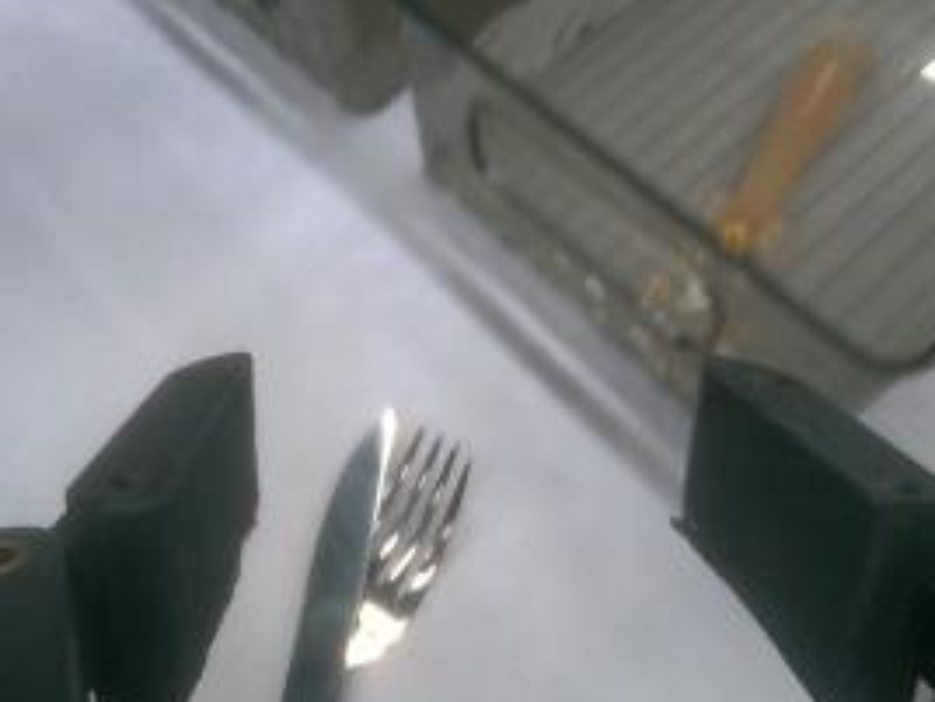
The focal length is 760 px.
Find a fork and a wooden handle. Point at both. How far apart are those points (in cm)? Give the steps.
Fork: pixel (423, 494), depth ≈ 21.5 cm
Wooden handle: pixel (818, 96), depth ≈ 23.4 cm
Offset in the image plane ≈ 17.2 cm
Depth offset = 23.4 - 21.5 = 1.9 cm
Distance = √(offset in the image plane² + depth offset²) = √(17.2² + 1.9²) = 17.3 cm
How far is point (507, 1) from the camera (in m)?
0.229
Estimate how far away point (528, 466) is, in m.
0.215
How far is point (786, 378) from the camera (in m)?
0.091
